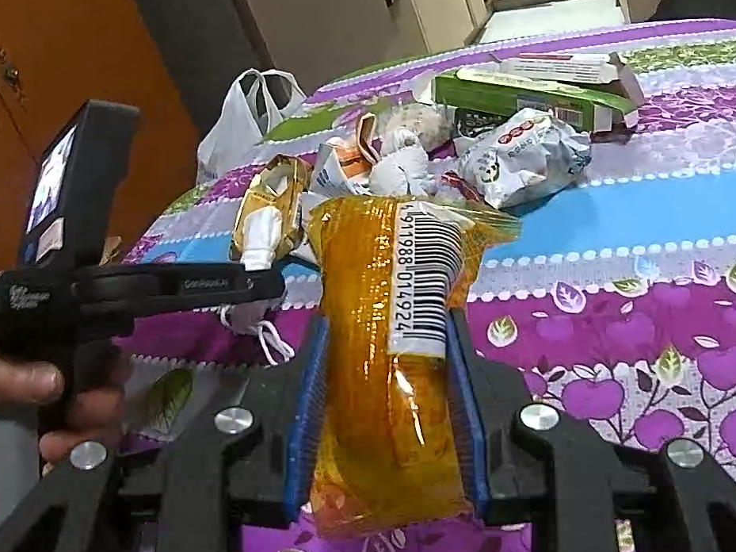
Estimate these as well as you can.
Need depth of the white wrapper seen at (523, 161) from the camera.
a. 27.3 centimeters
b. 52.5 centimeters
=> a
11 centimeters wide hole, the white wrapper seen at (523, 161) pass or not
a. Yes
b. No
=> a
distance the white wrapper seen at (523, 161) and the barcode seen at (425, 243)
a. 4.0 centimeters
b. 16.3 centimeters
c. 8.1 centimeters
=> b
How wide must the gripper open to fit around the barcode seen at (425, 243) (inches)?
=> 0.6 inches
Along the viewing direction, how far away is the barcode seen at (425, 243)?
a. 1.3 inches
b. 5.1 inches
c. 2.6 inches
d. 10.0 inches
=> b
